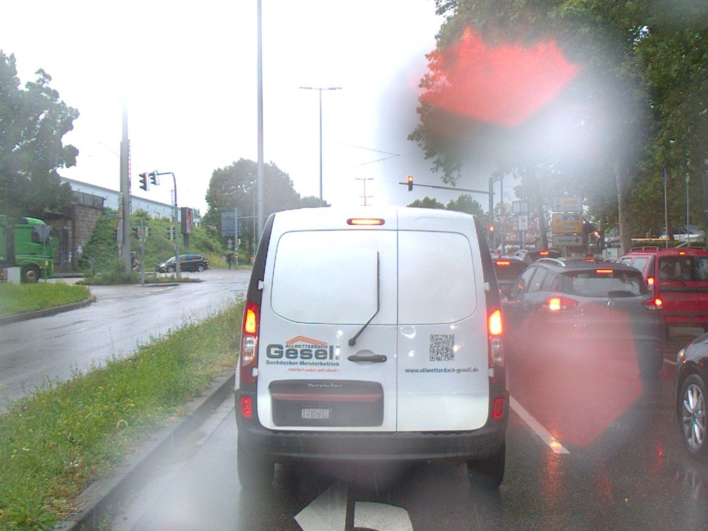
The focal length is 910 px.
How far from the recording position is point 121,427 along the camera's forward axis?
23.2ft

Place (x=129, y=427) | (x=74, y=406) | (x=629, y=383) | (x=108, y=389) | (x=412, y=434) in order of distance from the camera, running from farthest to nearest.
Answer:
(x=629, y=383) → (x=108, y=389) → (x=74, y=406) → (x=129, y=427) → (x=412, y=434)

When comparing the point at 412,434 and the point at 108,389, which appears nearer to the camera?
the point at 412,434

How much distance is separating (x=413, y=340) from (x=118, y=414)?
3128 millimetres

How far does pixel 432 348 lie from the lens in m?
5.48

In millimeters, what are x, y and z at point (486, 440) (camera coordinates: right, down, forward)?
(802, 1009, 5485)

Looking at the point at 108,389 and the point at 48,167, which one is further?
the point at 48,167

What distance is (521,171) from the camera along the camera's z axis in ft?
155

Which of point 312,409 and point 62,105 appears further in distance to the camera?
point 62,105

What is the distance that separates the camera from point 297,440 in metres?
5.47

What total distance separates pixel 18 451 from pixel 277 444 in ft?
5.84

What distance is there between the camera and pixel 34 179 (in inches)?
1224

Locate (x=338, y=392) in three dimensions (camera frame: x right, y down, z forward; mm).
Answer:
(-90, 724, 5470)

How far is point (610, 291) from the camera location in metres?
11.3

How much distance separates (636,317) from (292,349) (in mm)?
6980

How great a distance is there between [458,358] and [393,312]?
1.55ft

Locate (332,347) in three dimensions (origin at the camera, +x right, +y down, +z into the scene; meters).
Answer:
(-0.13, 0.47, 5.49)

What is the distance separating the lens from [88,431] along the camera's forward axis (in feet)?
21.5

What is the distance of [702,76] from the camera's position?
22615mm

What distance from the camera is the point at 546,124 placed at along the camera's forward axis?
124 ft

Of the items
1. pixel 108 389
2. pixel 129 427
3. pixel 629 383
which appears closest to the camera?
pixel 129 427

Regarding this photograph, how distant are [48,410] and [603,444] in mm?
6525

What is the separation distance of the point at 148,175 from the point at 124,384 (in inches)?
2119
